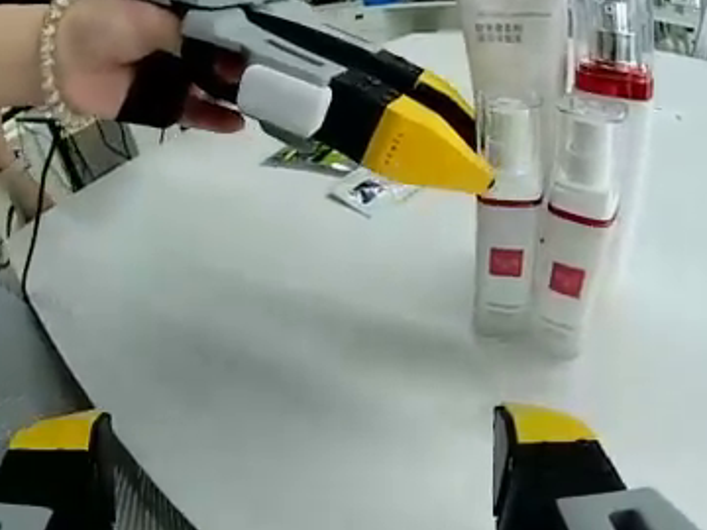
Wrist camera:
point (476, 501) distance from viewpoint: 0.143 metres
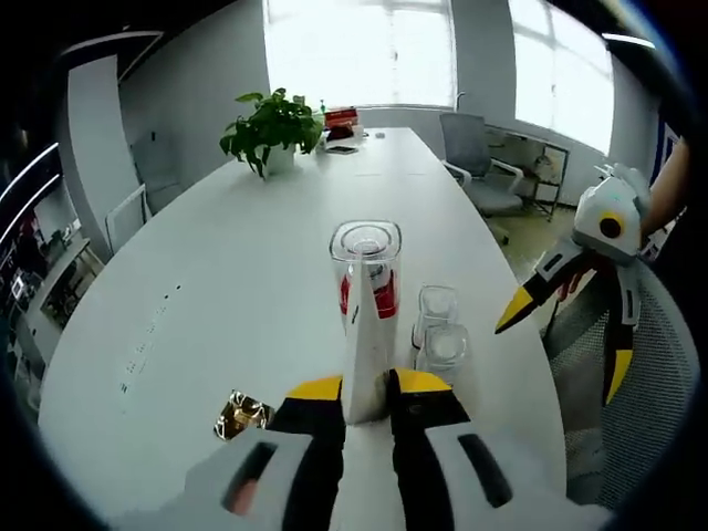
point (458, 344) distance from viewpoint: 0.121 metres
